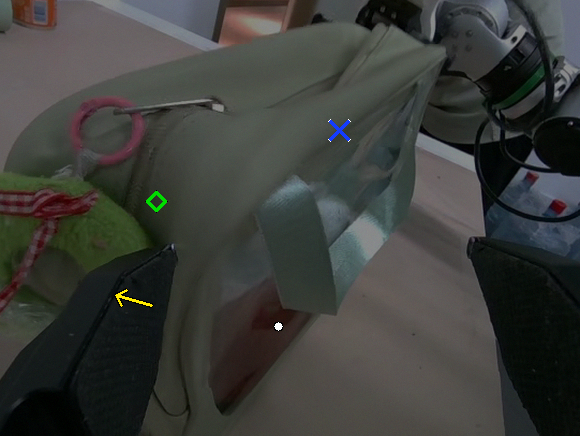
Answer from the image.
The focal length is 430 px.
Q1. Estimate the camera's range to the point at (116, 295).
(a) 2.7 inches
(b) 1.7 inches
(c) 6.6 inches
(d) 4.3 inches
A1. a

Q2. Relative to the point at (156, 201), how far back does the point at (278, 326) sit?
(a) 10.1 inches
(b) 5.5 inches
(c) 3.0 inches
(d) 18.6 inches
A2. c

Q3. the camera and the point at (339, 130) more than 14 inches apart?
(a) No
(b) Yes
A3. a

